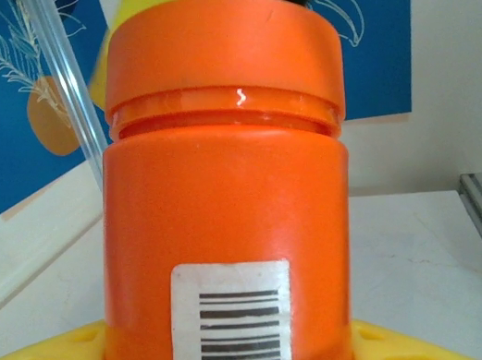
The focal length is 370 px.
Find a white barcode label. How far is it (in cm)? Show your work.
Pixel: (229, 308)
Edge pixels: (173, 345), (290, 342)
Span in the image = √((290 − 173)² + (345 − 342)²) = 117 px
True span ≈ 1.9 cm
Distance from the camera = focal length × true span / span in the image = 370 × 1.9 / 117 = 6.0 cm
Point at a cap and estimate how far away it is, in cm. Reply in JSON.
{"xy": [238, 41], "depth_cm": 5.7}
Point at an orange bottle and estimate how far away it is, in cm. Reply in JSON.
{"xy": [226, 161], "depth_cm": 5.6}
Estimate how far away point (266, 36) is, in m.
0.058
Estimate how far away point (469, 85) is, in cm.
56.7
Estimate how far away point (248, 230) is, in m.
0.057
